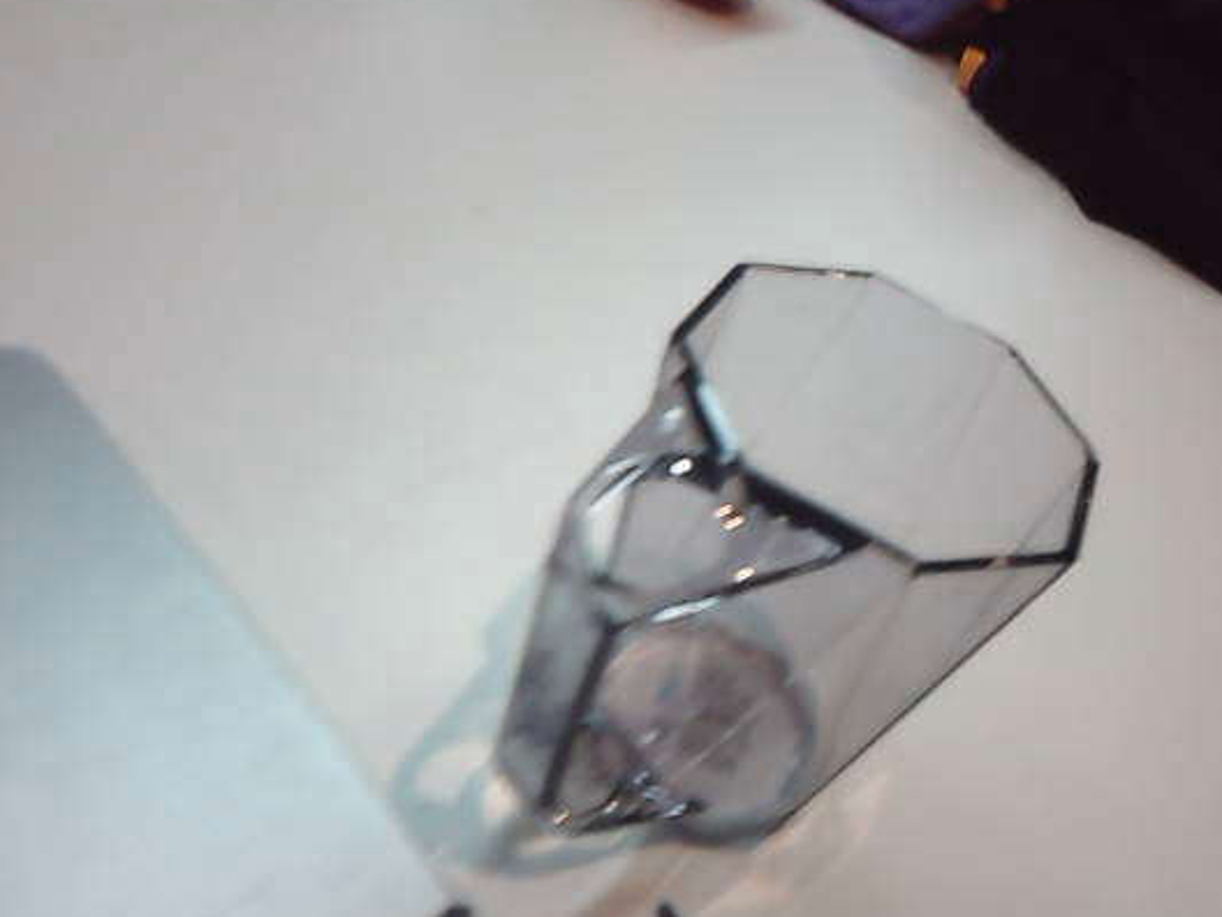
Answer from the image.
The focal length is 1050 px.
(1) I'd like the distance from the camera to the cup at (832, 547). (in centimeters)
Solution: Approx. 15.9 cm
